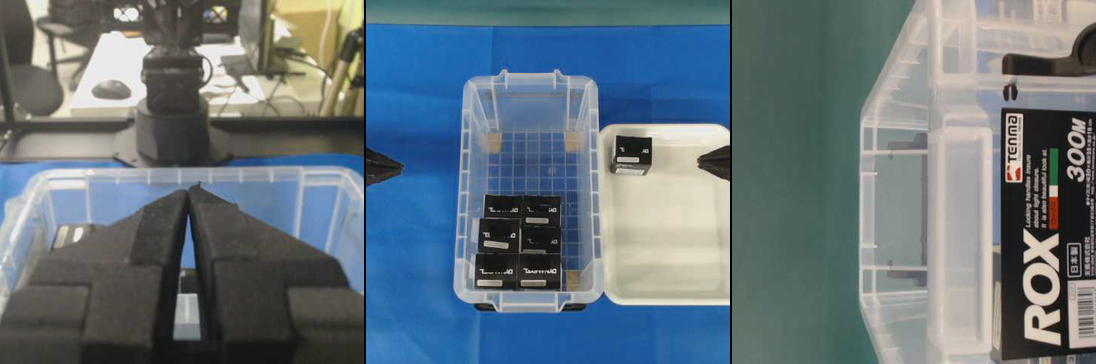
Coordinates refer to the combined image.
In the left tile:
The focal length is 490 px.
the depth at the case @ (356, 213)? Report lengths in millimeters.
445
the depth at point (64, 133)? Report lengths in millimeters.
916
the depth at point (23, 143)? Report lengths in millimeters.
883
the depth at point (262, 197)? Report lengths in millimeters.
492
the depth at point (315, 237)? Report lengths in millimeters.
507
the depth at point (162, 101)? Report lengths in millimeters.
764
